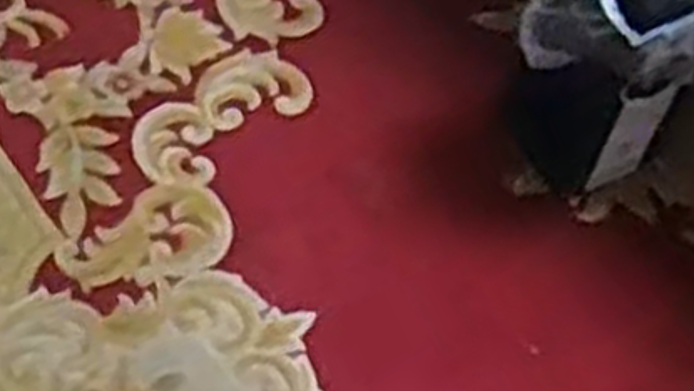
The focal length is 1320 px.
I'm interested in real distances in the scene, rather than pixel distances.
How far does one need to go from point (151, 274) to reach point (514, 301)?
400mm

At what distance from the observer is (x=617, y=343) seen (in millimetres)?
1467

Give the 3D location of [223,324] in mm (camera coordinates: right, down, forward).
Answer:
(-136, 143, 1448)

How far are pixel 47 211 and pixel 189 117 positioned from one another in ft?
0.679

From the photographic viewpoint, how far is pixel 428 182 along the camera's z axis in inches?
59.95

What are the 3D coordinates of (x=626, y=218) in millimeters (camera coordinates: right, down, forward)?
(316, 27, 1559)

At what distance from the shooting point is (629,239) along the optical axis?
155.4 cm

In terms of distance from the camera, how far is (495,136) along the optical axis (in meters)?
1.545

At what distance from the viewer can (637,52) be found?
4.429 feet

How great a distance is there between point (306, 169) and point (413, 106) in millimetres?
149

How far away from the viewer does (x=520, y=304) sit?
57.70 inches

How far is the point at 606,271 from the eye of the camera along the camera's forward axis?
1518mm

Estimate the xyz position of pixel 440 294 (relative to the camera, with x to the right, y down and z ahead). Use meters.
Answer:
(0.101, 0.109, 1.463)

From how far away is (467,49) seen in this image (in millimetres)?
1622

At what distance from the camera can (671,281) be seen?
1.521m

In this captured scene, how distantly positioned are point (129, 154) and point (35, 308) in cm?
22.6

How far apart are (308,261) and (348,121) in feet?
0.649

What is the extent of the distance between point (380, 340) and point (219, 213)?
240 millimetres
